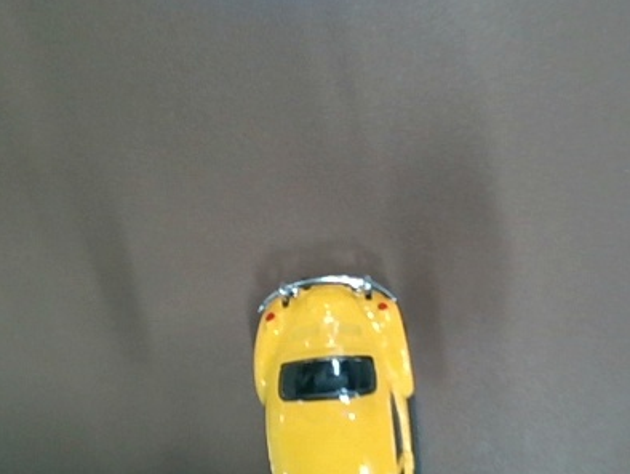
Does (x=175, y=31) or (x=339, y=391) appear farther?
(x=175, y=31)

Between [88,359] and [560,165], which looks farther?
[88,359]

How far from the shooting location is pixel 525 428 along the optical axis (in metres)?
0.193

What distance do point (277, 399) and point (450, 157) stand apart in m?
0.086

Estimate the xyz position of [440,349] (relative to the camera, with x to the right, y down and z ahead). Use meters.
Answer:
(0.040, 0.036, 0.192)

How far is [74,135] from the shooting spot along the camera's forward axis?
0.633ft

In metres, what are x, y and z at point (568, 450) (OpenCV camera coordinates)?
(0.083, 0.070, 0.193)

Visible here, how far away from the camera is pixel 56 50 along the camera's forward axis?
0.190 m

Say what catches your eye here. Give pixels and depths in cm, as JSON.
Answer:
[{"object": "yellow beetle car", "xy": [338, 449], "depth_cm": 16.3}]

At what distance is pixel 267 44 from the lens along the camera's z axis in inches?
7.22

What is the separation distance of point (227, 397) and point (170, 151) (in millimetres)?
80

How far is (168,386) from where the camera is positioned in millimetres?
203

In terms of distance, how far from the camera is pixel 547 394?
0.626 feet

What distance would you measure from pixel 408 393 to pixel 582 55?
0.358 ft

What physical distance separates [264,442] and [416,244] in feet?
0.271

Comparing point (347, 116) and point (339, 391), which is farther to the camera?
point (347, 116)

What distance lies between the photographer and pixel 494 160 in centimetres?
18.2

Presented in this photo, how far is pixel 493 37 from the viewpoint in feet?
0.580
